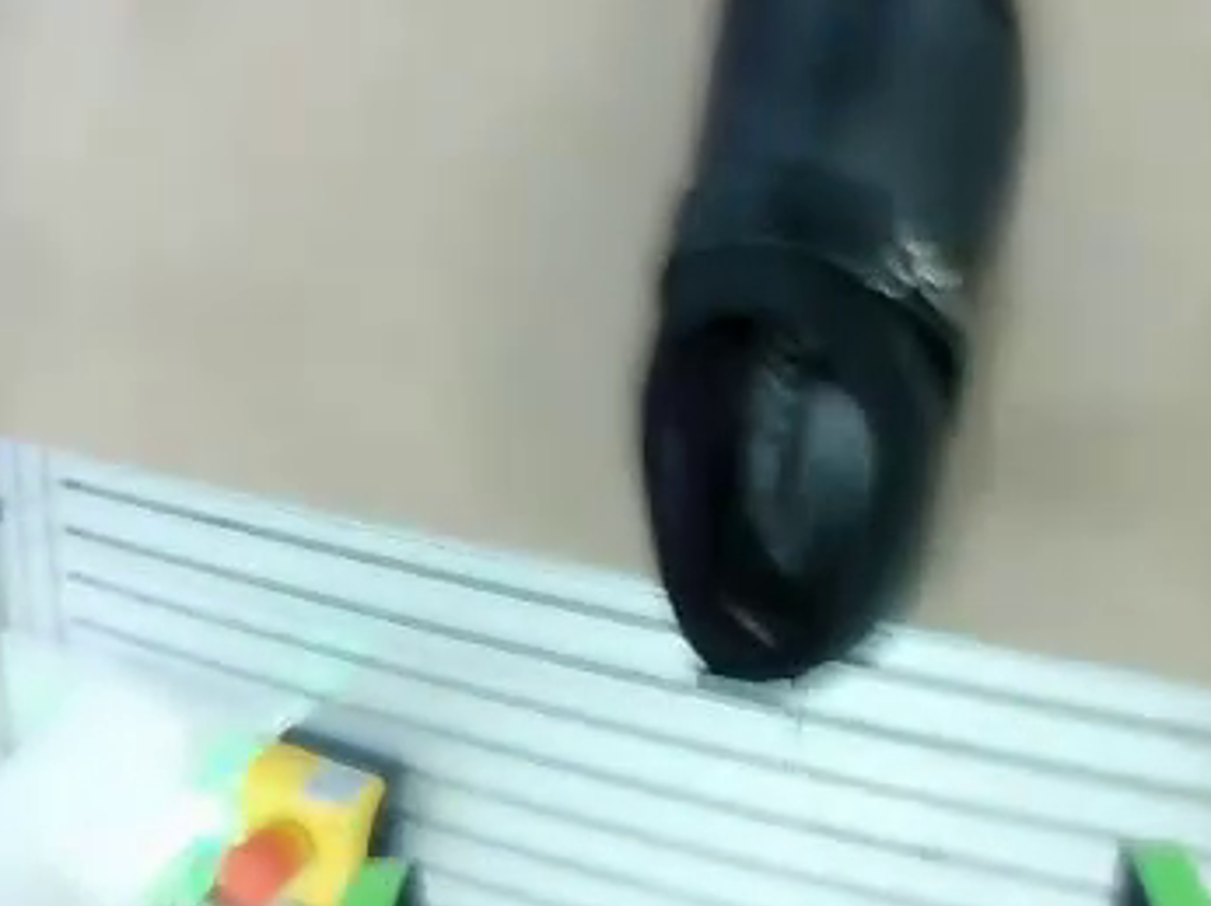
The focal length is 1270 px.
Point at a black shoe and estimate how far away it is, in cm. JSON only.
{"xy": [866, 99], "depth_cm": 30.1}
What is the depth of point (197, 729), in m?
0.700
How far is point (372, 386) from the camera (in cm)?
44.0
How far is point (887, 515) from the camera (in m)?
0.321
